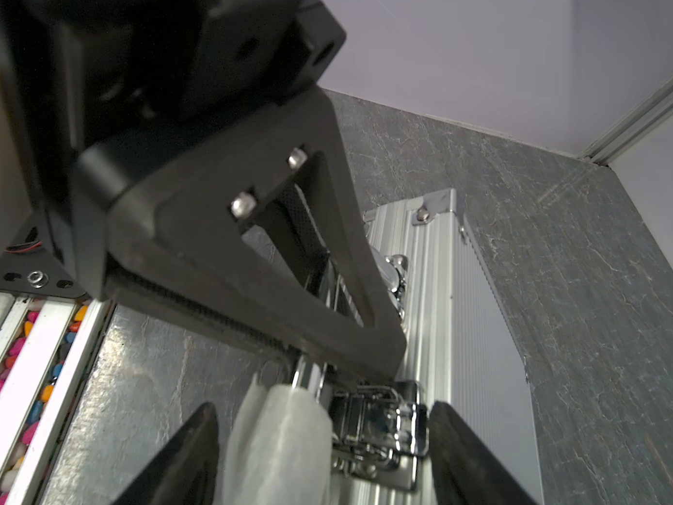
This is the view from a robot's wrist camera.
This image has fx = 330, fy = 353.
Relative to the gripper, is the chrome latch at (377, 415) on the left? no
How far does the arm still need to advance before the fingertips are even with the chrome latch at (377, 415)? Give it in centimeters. roughly 0.5 cm
